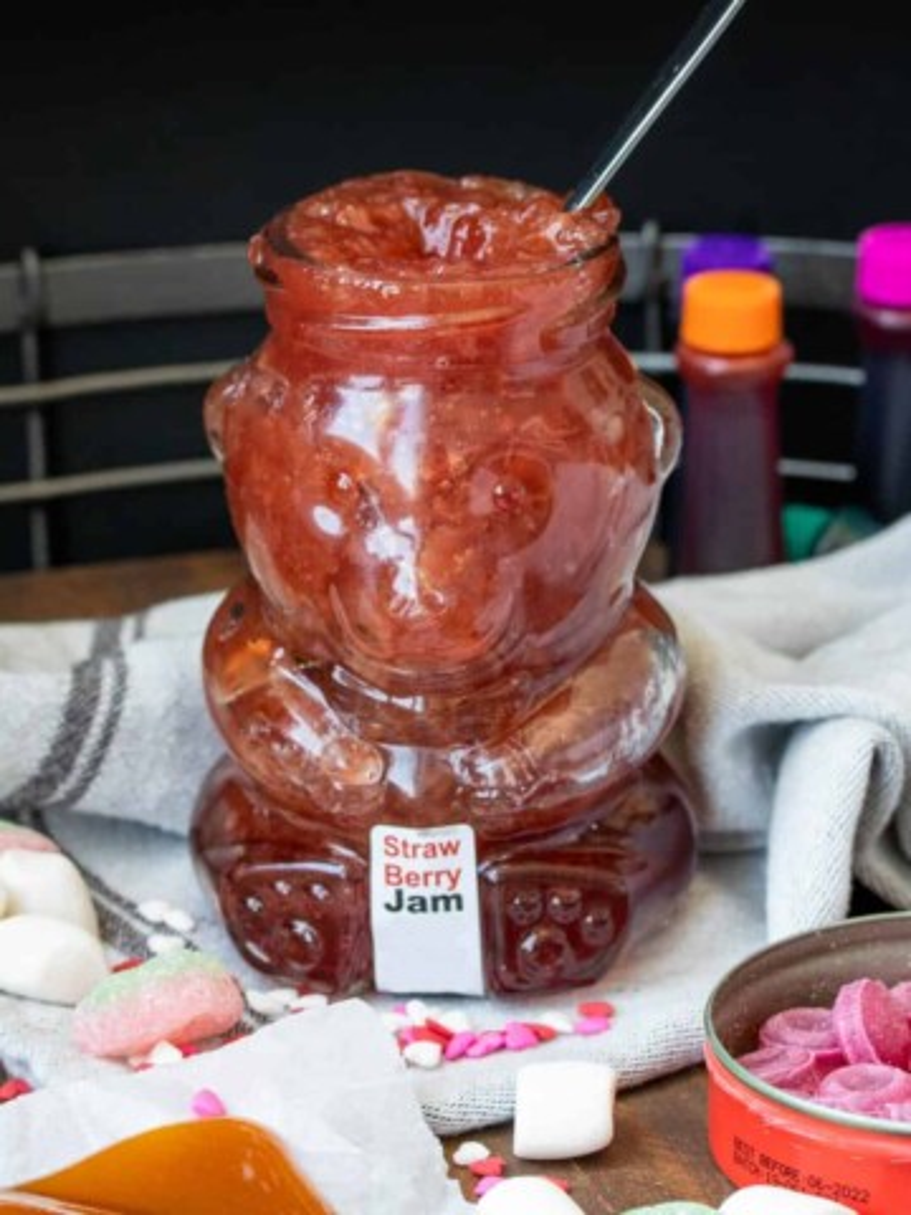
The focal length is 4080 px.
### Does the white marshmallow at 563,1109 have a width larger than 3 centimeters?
nope

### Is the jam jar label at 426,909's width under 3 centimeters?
yep

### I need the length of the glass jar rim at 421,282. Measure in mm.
54 millimeters

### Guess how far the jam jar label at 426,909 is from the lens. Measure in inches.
23.6 inches

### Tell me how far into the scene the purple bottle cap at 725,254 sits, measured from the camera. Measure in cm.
72.5 centimeters

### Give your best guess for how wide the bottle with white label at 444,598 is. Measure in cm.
6.4 centimeters

